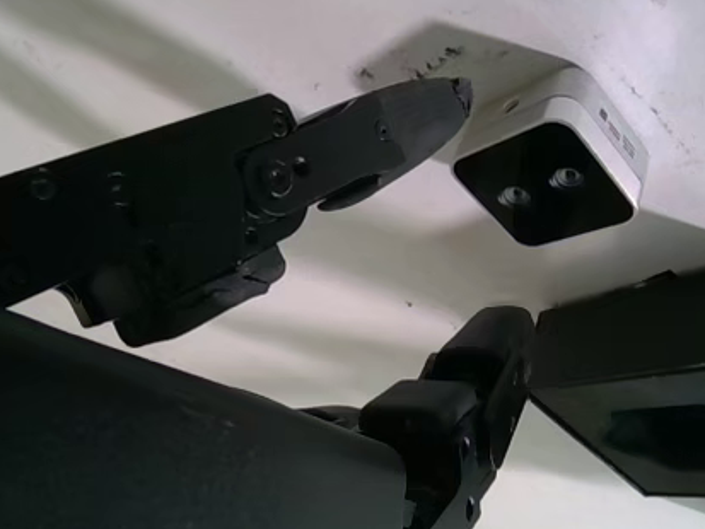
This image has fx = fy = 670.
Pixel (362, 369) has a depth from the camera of 37.6 centimetres.
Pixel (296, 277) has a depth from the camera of 32.3 centimetres.
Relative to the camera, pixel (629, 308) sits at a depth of 22.9 centimetres.
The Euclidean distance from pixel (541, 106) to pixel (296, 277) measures 17.6 centimetres.
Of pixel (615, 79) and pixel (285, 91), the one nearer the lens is pixel (615, 79).
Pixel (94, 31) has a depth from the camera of 24.3 centimetres.
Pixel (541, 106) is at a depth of 17.2 centimetres.
